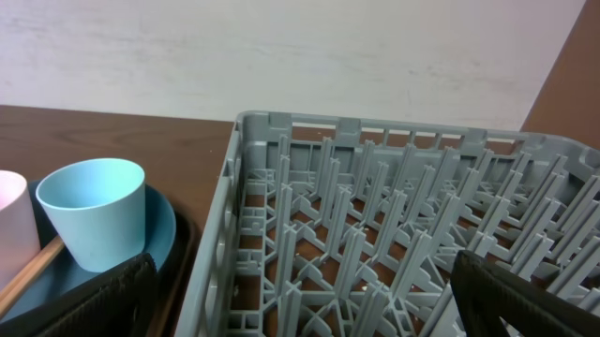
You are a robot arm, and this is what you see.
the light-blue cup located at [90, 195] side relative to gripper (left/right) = left
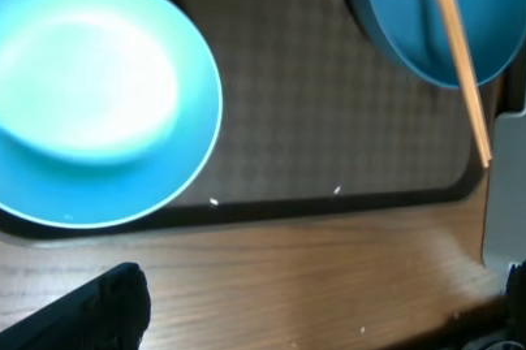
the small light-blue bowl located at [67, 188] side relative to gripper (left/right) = left
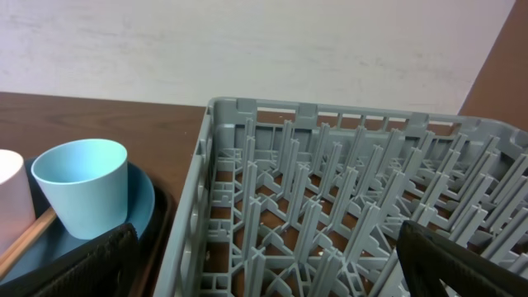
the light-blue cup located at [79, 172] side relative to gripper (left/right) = left
